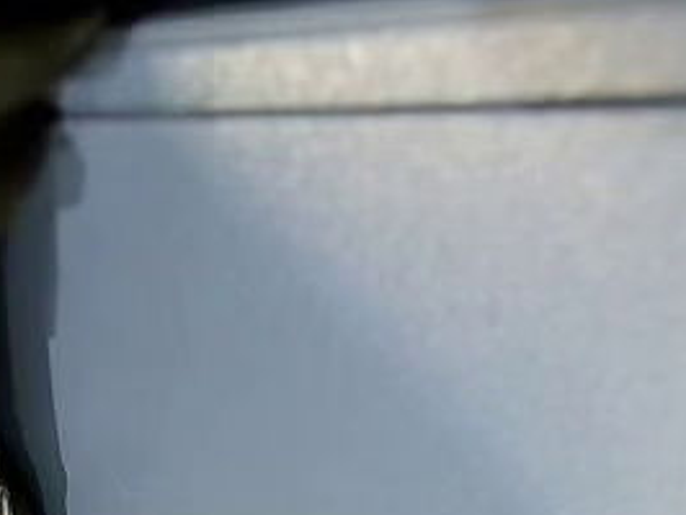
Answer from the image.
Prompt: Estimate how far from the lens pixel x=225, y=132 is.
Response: 6.5 centimetres

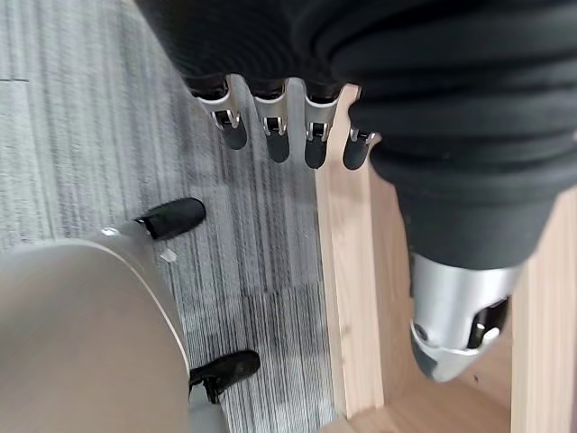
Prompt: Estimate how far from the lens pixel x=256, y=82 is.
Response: 10.2 centimetres

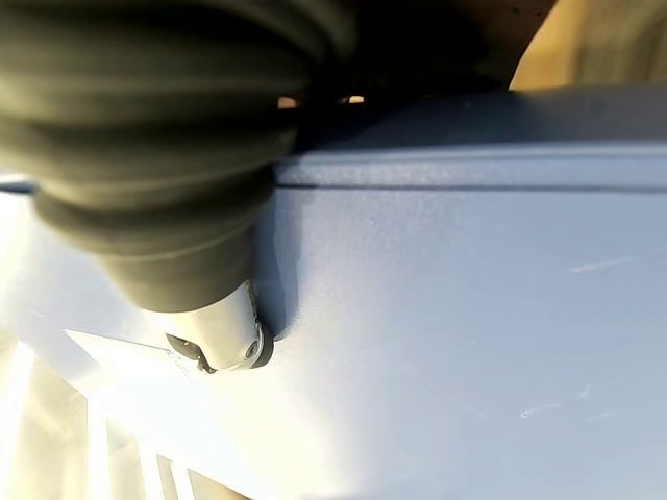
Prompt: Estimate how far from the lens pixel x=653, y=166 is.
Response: 5.1 centimetres

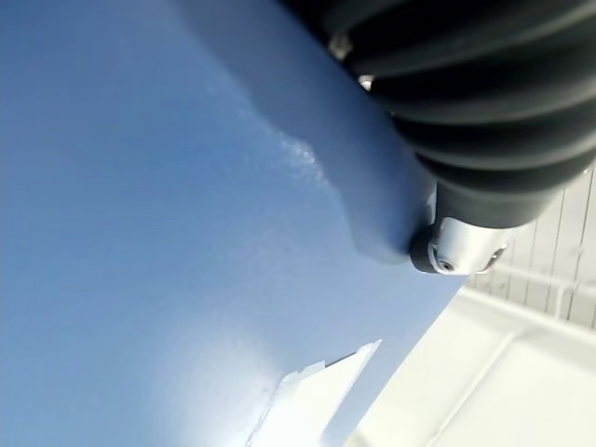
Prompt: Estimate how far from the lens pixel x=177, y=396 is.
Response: 8.2 centimetres

